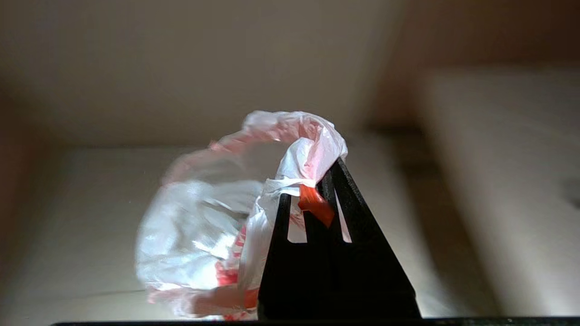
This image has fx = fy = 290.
how far past pixel <17, 92> is pixel <86, 143>, depth-wise
Answer: 20.6 centimeters.
how far past pixel <166, 49> is pixel <404, 218>, depth-wise
Answer: 21.0 centimeters.
How much is the distance from pixel <406, 64> to pixel <86, 143>?
Answer: The distance is about 100.4 centimeters.
